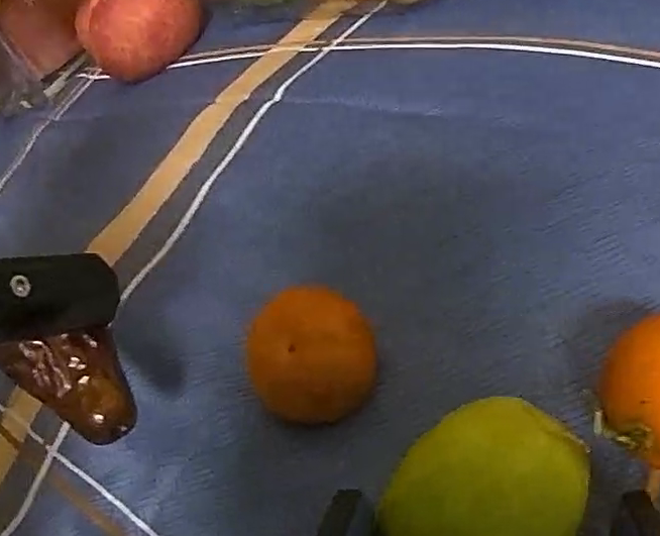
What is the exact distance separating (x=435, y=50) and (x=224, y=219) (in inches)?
4.57

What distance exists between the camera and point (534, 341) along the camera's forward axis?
15.3 centimetres

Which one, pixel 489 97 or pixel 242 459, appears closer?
pixel 242 459

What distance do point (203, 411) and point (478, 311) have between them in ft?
0.293

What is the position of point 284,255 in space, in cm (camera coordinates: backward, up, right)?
(-21.2, 0.4, -1.6)

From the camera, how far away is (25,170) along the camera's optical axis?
38.4cm

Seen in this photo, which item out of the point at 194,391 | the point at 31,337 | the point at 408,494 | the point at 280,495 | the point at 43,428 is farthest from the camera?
the point at 43,428

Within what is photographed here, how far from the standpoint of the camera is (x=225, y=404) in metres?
0.184

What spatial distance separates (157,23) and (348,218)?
23.1 cm

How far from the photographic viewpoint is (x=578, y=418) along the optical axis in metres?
0.136

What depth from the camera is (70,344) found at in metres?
0.143

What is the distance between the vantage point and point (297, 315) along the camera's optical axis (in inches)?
6.30

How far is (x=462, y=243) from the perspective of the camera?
18.3cm

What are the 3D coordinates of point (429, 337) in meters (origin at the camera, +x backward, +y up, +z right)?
(-0.168, -0.019, 0.027)

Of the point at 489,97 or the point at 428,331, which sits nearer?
the point at 428,331

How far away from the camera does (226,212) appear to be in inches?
9.49

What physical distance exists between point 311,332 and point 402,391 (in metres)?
0.029

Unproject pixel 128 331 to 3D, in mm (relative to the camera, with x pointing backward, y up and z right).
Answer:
(-224, -21, -76)

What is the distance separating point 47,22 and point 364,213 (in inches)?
14.62

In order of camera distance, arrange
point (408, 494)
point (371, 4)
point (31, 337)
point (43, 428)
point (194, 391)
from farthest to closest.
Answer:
point (371, 4), point (43, 428), point (194, 391), point (31, 337), point (408, 494)

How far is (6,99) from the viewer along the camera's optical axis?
48.3cm

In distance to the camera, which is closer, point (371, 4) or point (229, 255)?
point (229, 255)

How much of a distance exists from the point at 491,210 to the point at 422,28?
0.134 m
